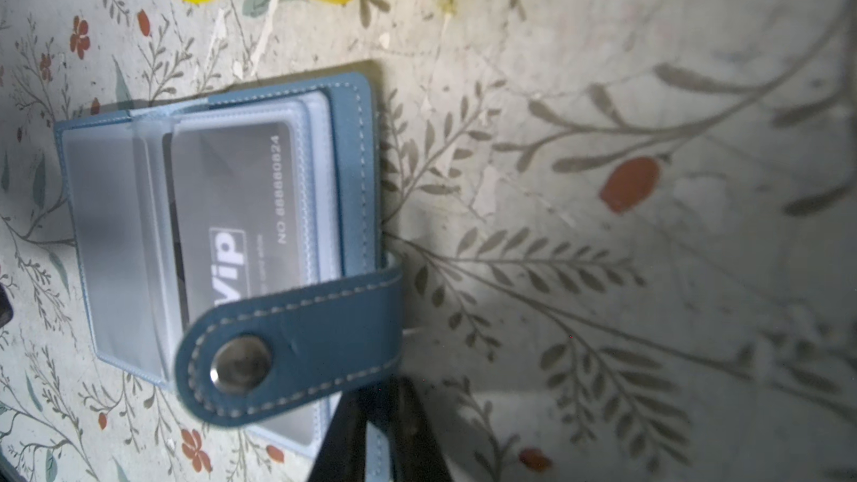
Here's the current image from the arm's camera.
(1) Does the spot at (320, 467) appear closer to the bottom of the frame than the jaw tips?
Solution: yes
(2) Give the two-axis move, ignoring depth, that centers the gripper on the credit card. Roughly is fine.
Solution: 43 mm to the left, 28 mm up
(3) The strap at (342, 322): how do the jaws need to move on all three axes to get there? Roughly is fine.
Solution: 8 mm to the left, 35 mm up, 10 mm back
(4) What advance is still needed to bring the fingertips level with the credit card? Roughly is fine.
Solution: 26 mm
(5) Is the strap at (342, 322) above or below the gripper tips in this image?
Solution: above
